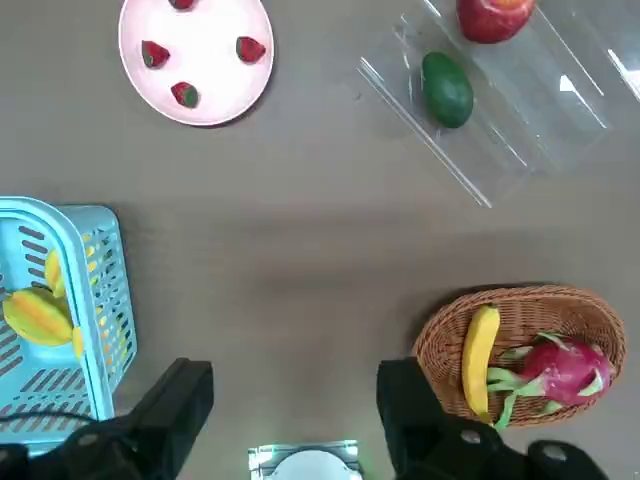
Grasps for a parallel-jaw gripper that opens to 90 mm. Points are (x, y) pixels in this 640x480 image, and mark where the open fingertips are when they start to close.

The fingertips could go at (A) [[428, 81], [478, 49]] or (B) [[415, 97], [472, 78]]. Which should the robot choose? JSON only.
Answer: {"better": "B", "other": "finger_hits_object"}

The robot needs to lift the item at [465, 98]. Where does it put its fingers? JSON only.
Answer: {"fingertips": [[418, 106], [468, 75]]}

